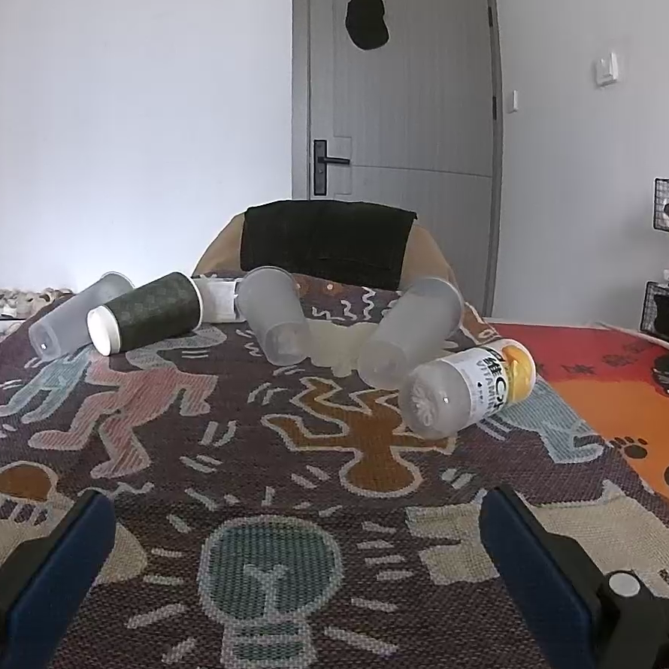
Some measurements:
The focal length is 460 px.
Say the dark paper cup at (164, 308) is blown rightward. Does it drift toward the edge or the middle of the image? The middle.
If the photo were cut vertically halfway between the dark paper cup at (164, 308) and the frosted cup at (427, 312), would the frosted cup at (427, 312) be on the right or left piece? Right.
